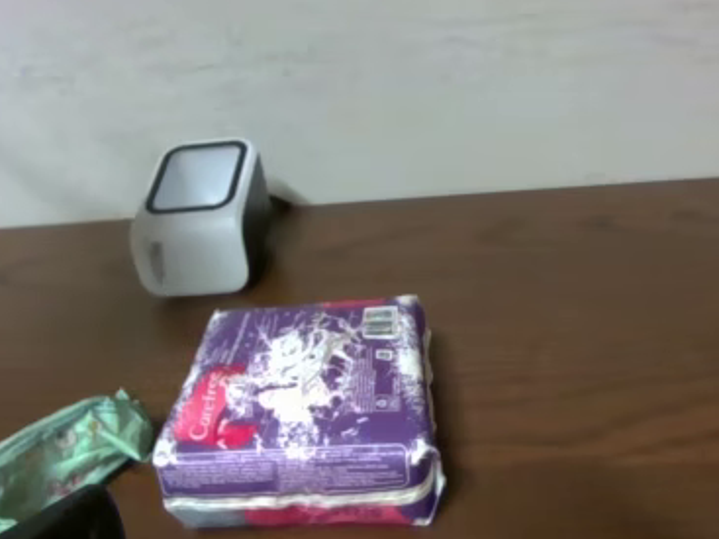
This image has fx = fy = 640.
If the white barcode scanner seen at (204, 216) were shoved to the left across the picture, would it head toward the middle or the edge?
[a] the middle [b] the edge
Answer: b
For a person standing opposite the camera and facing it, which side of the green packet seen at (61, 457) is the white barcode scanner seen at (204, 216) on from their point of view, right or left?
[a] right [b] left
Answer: b
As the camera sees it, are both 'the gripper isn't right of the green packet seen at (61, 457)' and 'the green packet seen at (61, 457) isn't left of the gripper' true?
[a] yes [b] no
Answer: b
